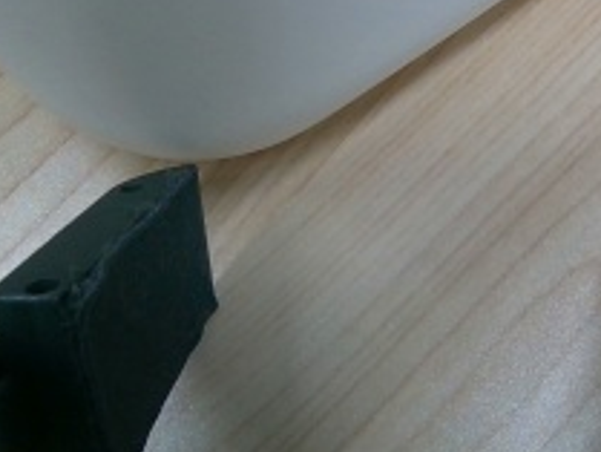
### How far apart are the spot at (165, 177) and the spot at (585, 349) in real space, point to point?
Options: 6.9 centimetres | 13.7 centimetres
6.9 centimetres

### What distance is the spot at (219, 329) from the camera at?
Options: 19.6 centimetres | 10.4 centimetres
10.4 centimetres

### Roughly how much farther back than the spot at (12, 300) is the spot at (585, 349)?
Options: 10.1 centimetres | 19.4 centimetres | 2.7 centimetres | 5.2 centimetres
2.7 centimetres

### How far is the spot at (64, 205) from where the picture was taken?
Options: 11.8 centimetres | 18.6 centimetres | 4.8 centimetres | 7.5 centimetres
11.8 centimetres

